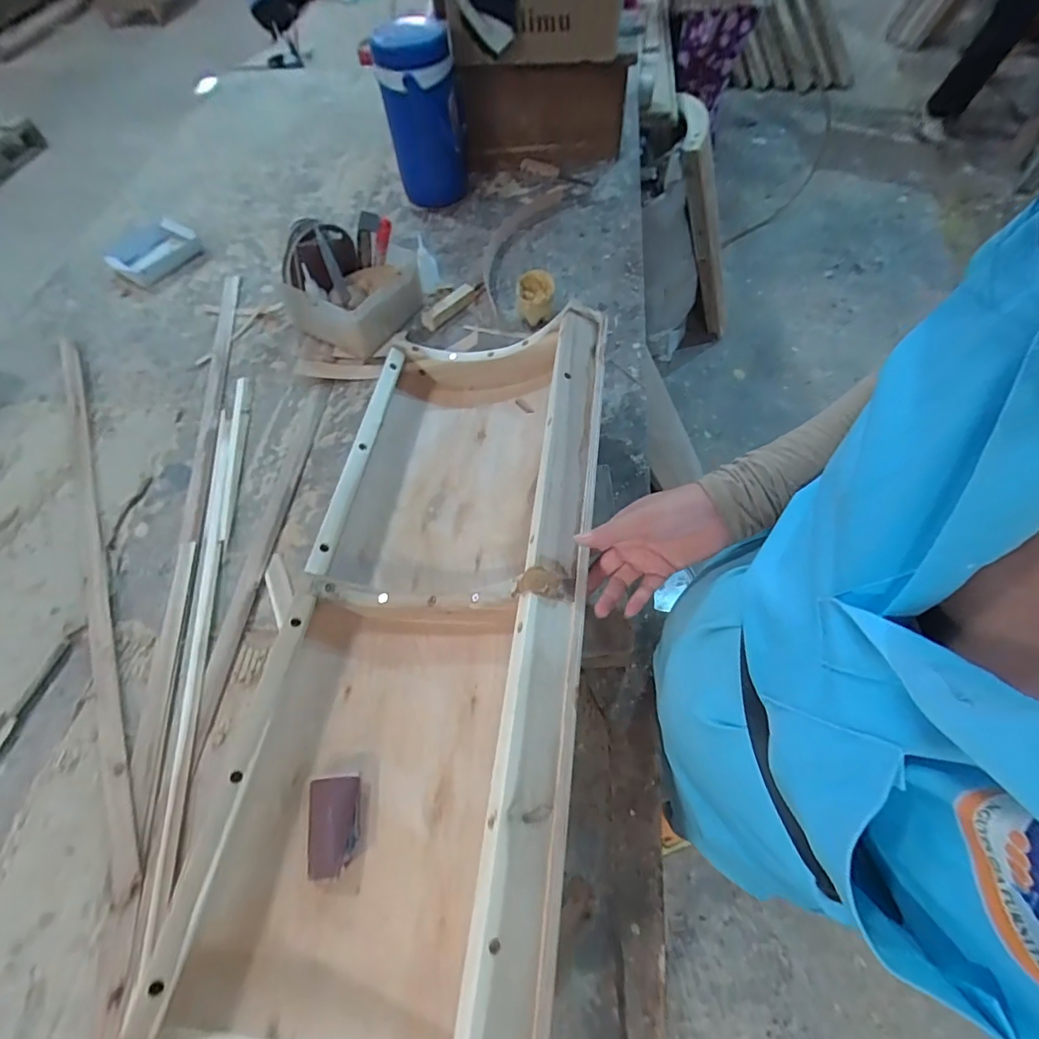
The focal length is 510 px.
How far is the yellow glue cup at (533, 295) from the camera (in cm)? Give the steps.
Opposite edges: (535, 269), (535, 329)
Actual size ≈ 8.9 cm
Size in the image = 329 - 269 = 60 px
Depth = focal length * actual size / size in the image = 510 * 8.9 / 60 = 75.7 cm
